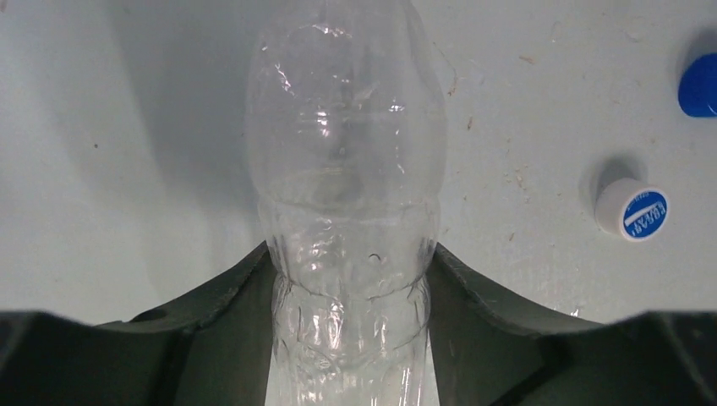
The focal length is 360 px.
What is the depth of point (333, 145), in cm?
14.4
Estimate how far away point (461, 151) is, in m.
0.168
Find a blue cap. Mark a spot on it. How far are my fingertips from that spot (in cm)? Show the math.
Where the fingertips would meet: pixel (355, 247), depth ≈ 14.9 cm
Blue cap: pixel (697, 84), depth ≈ 17.3 cm
Forward = object depth - fingertip depth = 17.3 - 14.9 = 2.4 cm
Right of the fingertips ≈ 16.4 cm
Down from the fingertips ≈ -7.5 cm
Total distance = √(forward² + right² + down²) = √(2.4² + 16.4² + (-7.5)²) = 18.2 cm
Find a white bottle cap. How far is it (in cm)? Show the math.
Position in the image: (633, 206)
Edge pixels: (621, 237), (642, 182)
Size in the image = √((642 - 621)² + (237 - 182)²) = 59 px
True size ≈ 2.8 cm
Depth = focal length × true size / size in the image = 360 × 2.8 / 59 = 17.1 cm
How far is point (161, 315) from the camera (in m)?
0.074
